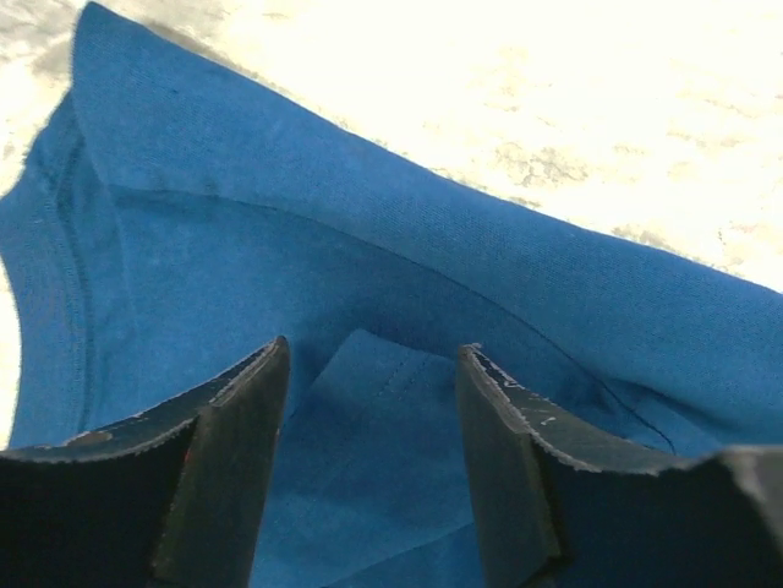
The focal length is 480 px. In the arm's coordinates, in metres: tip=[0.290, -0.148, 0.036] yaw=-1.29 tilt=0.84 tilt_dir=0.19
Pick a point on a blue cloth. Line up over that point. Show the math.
Blue cloth: at (191, 219)
Where the gripper would land: (369, 351)
Error right in the image ≈ -0.059 m
Error up in the image ≈ 0.043 m
Image right, in the arm's axes = (cos(yaw), sin(yaw)) = (cos(-1.29), sin(-1.29)) = (0.277, -0.961)
Image up, in the arm's axes = (-sin(yaw), cos(yaw)) = (0.961, 0.277)
Move = error right × image right + error up × image up = -0.059 × (0.277, -0.961) + 0.043 × (0.961, 0.277) = (0.025, 0.069) m
Target = tip + move = (0.290, -0.148) + (0.025, 0.069) = (0.315, -0.079) m
Distance to move = √(0.025² + 0.069²) = 0.073 m
Lined up to begin with (within 0.02 m)? 0.073 ≥ 0.02, so no
